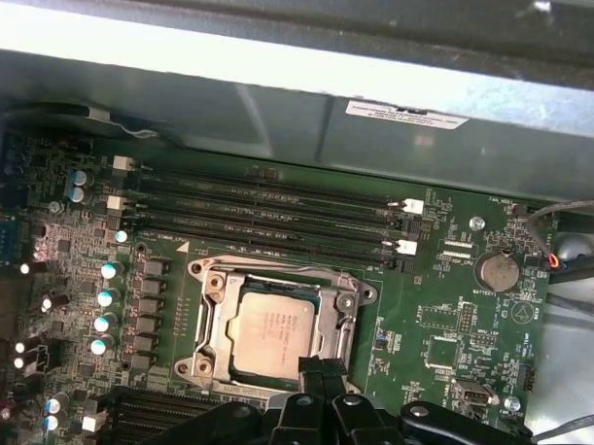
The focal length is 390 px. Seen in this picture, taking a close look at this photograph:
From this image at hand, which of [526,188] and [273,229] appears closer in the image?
[526,188]

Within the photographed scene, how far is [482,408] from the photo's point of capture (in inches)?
8.22

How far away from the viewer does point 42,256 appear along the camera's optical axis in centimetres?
21.5

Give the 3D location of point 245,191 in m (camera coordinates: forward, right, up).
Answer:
(0.211, -0.028, 0.017)

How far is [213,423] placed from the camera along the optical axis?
101mm

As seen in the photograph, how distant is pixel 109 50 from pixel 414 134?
0.294ft

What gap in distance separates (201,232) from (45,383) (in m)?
0.125

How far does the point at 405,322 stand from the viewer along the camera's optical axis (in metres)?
0.211

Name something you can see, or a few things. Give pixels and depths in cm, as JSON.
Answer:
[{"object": "cpu", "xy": [271, 332], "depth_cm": 20.5}, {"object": "coin cell battery", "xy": [496, 271], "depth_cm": 20.4}, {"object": "metal-framed socket", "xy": [212, 321], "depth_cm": 20.8}]

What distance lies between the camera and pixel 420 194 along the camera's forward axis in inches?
8.26

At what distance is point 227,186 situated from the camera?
212mm

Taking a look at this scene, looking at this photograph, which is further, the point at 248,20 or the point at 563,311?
the point at 563,311

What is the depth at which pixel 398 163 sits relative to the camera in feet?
0.550

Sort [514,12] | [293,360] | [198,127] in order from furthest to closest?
1. [293,360]
2. [198,127]
3. [514,12]

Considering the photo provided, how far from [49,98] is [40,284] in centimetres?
11.2

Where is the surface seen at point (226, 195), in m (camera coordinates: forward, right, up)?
(0.212, -0.039, 0.015)

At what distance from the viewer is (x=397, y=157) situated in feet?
0.517

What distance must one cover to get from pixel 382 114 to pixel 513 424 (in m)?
0.197
